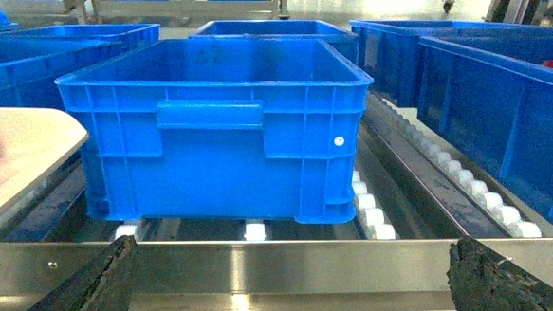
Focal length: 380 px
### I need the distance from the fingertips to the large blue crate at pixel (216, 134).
299 mm

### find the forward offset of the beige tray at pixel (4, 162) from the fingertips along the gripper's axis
220 mm

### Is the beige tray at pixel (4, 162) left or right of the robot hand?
left

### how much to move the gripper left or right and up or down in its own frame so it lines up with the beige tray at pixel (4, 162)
left by 244 mm and down by 103 mm

